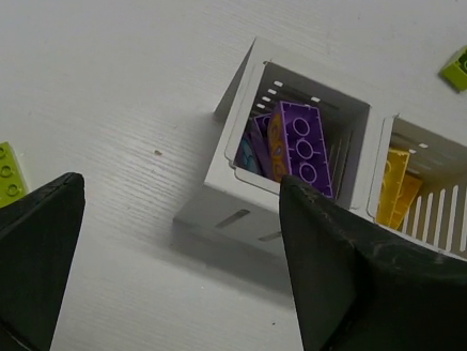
If the lime green lego at (0, 183) slid into the purple lego at (294, 135), which way would the purple lego at (294, 135) get knocked from the camera's view, right or left?
Answer: right
If an object at the centre and the lime green lego at (0, 183) were listed from right to left, would the lime green lego at (0, 183) be listed before or after the centre object?
Answer: after
